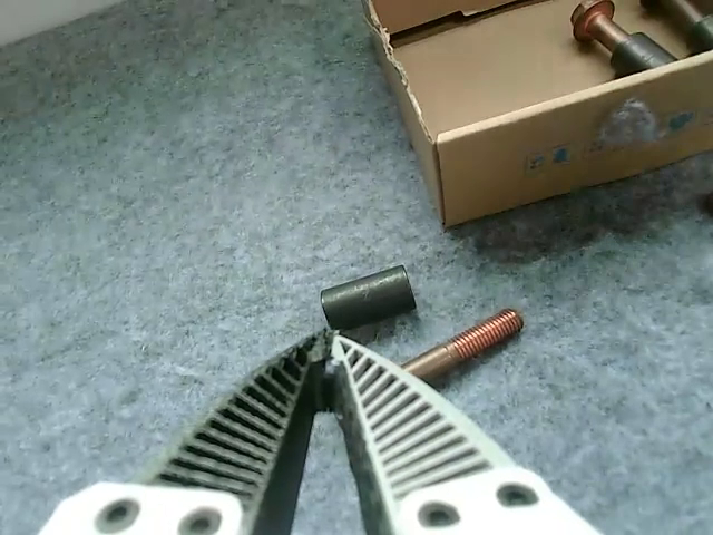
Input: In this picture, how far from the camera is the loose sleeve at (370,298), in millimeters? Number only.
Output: 188
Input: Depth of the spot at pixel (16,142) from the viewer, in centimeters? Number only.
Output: 32.4
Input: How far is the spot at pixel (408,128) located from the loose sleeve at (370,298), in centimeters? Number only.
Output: 9.3
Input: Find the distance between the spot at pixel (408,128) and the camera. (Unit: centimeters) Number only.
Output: 23.7
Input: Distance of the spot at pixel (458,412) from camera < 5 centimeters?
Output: Nope.
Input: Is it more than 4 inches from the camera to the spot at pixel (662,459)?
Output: Yep.
